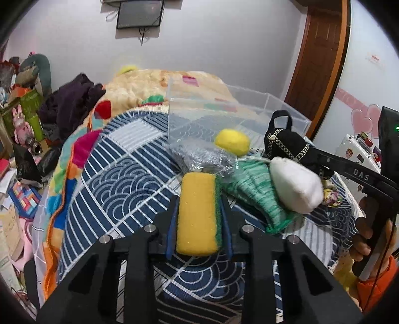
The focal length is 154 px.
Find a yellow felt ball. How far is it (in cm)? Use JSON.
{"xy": [232, 142], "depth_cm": 18.7}
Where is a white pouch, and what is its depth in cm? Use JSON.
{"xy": [296, 187], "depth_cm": 11.9}
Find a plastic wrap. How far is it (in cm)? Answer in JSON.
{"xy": [206, 157], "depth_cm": 14.8}
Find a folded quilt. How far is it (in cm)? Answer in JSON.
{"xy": [149, 85], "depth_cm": 62.5}
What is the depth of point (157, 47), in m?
1.122
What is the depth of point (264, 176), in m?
0.170
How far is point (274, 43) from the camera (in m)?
1.373
